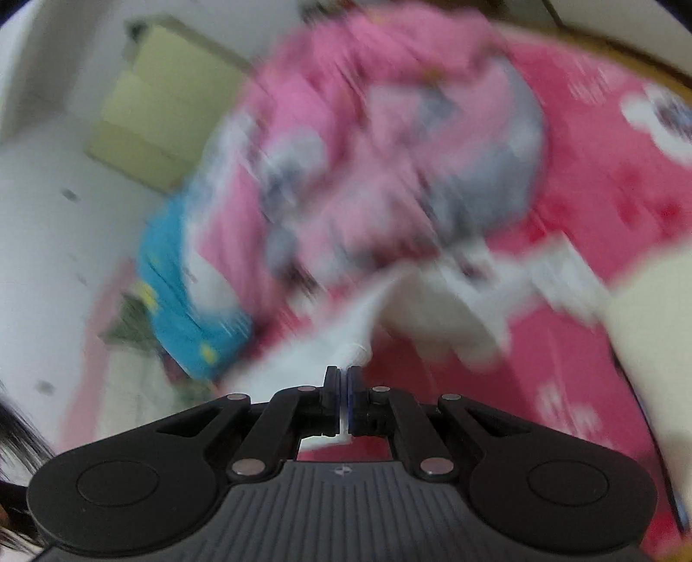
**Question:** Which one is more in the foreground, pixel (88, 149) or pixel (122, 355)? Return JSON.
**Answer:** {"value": "pixel (122, 355)"}

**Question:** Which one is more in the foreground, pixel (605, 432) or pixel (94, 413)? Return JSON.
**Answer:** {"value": "pixel (605, 432)"}

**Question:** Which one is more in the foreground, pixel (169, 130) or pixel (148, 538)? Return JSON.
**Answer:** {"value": "pixel (148, 538)"}

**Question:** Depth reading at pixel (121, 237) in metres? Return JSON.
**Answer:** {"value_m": 1.528}

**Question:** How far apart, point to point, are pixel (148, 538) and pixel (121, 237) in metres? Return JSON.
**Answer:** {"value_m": 2.010}

